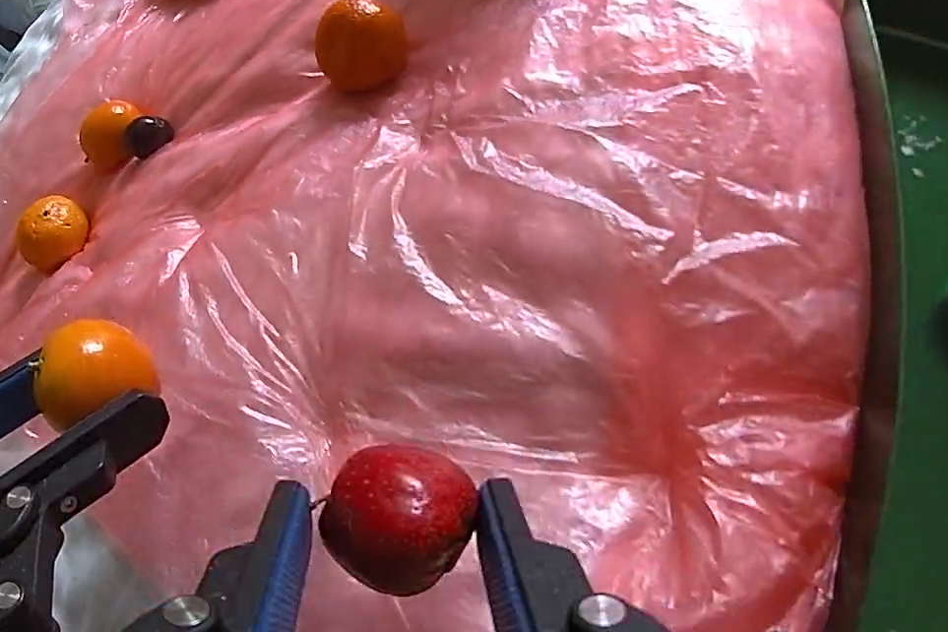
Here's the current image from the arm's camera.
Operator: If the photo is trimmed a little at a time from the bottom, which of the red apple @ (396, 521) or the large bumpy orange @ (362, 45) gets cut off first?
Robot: The red apple
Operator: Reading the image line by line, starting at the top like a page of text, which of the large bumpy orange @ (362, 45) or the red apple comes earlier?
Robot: The large bumpy orange
